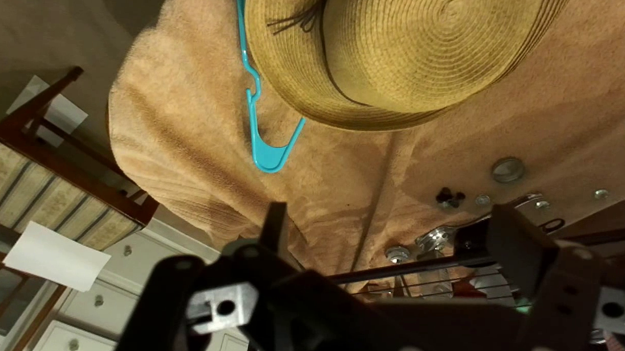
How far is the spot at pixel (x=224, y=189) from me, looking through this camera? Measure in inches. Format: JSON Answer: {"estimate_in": 22}
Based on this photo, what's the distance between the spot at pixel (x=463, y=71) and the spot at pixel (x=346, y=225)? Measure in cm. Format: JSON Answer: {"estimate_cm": 37}
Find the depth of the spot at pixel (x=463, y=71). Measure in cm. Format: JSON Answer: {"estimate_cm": 32}
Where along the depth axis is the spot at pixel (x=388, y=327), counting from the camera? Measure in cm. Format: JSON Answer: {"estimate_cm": 8}
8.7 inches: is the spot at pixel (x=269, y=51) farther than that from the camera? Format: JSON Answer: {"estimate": true}
